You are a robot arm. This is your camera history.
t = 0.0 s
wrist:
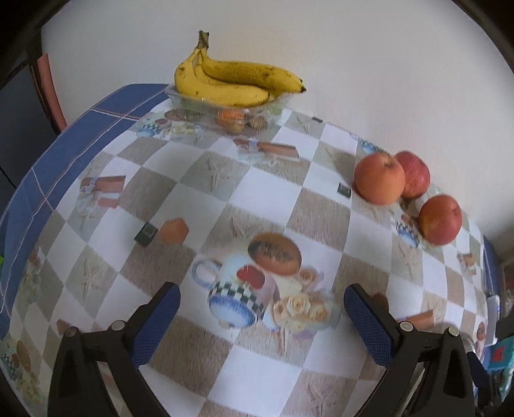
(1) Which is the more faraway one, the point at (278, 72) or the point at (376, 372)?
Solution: the point at (278, 72)
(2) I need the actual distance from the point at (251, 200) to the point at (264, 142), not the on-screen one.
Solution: 0.112 m
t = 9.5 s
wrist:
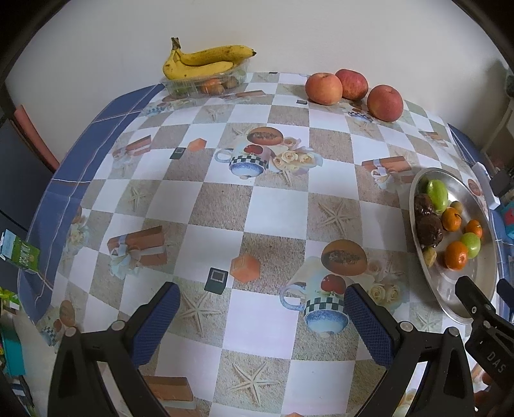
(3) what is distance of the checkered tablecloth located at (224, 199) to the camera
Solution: 0.233 m
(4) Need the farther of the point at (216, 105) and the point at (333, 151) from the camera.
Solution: the point at (216, 105)
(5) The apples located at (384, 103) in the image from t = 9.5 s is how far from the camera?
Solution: 0.263 m
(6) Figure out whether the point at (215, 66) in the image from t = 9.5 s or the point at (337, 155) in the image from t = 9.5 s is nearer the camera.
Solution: the point at (337, 155) in the image from t = 9.5 s
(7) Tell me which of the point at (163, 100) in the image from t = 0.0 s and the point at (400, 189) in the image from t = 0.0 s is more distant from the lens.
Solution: the point at (163, 100) in the image from t = 0.0 s
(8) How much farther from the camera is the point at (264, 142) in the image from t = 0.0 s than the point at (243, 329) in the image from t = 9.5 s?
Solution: 0.104 m
